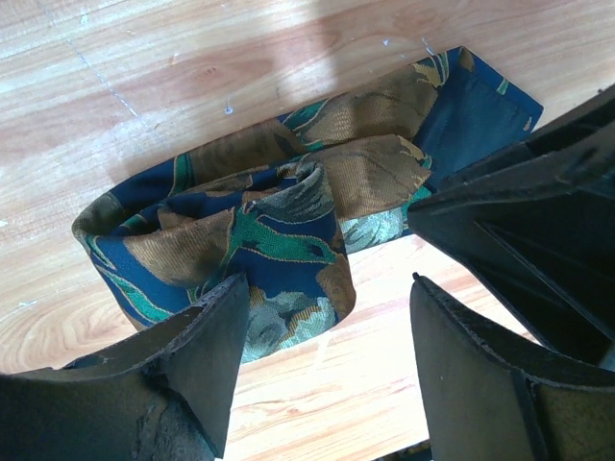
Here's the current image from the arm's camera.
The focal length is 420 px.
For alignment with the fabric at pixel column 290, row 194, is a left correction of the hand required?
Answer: yes
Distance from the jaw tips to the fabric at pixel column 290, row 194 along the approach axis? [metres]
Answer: 0.018 metres
